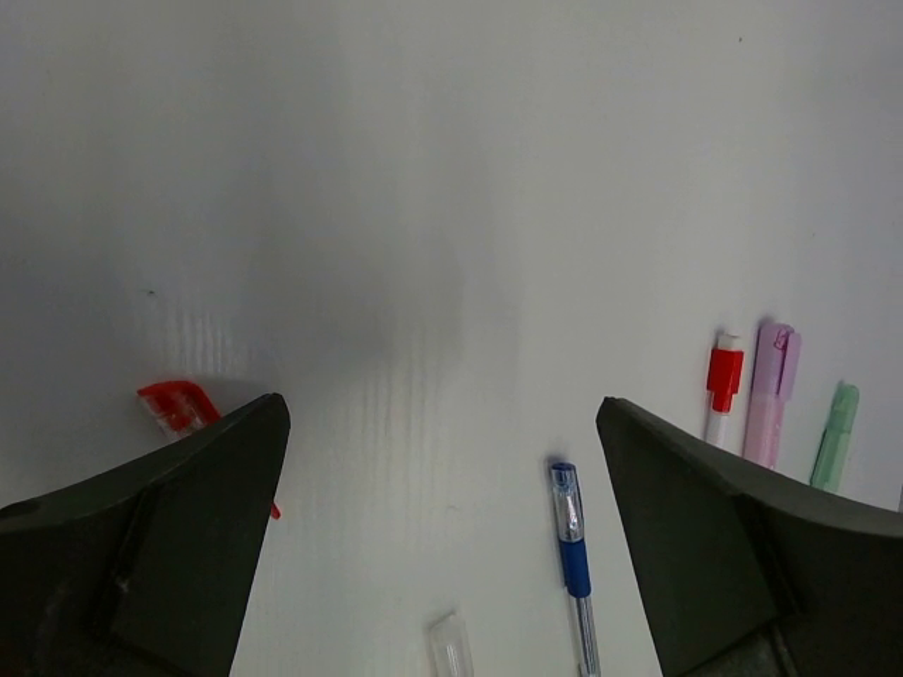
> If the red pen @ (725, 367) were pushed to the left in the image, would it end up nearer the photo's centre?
yes
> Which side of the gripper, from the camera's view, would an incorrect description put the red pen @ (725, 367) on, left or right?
left
